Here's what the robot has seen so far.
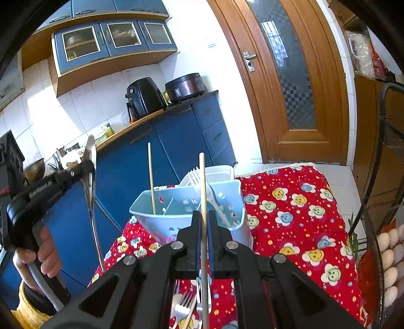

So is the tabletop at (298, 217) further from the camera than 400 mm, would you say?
no
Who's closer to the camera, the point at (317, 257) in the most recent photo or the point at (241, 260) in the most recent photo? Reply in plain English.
The point at (241, 260) in the most recent photo, by the look of it.
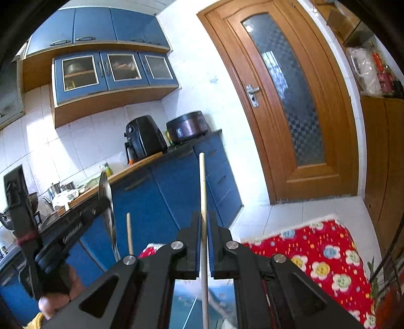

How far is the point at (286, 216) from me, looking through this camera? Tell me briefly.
Estimated at 1104 mm.
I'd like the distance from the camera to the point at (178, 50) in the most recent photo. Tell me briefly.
About 1117 mm from the camera.
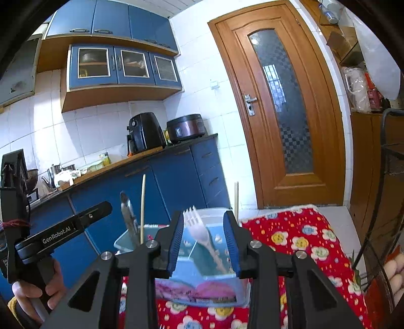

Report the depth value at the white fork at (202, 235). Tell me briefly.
Roughly 203 mm from the viewpoint.
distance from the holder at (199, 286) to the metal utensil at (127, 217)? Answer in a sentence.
My estimate is 162 mm.
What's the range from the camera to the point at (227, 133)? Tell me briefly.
Close to 1354 mm.
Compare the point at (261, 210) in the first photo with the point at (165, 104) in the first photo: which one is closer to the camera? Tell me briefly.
the point at (261, 210) in the first photo
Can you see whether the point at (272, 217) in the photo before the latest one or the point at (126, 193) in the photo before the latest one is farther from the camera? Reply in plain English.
The point at (272, 217) in the photo before the latest one, by depth.
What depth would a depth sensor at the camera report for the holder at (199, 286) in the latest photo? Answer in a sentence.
It's roughly 162 mm from the lens.
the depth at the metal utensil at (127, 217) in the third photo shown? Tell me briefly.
Roughly 238 mm from the viewpoint.
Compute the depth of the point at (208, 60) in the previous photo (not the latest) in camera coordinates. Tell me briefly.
Close to 1048 mm.
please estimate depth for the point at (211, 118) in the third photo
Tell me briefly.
About 1370 mm.
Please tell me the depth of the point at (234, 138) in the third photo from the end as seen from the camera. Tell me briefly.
Somewhere near 1491 mm.
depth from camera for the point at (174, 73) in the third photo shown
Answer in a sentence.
That's 1288 mm.
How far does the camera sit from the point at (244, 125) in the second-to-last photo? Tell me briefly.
Around 1184 mm.
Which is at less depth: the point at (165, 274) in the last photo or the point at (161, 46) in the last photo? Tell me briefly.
Closer: the point at (165, 274) in the last photo
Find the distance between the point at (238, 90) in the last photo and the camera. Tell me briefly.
1140 mm or so.
